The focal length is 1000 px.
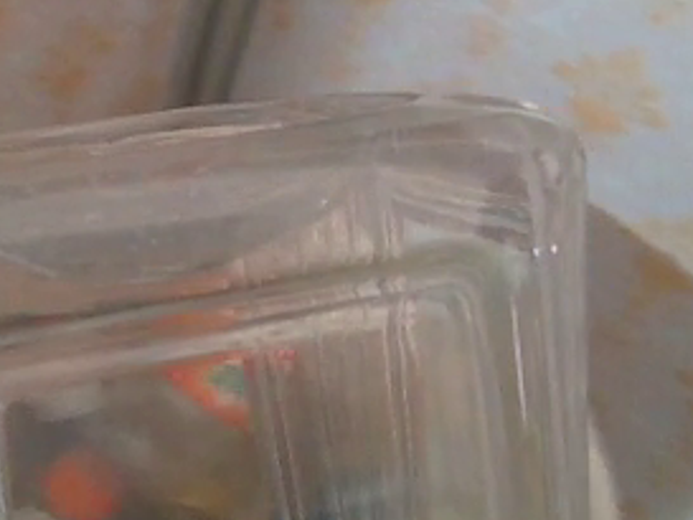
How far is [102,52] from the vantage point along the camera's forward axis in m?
0.530

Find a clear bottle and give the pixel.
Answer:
(171, 412)

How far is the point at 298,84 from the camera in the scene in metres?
0.615

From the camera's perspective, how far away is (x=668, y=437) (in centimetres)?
60.4

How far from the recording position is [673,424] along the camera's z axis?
599 mm

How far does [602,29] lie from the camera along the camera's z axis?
20.03 inches

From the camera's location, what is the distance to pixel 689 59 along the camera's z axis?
0.496 meters
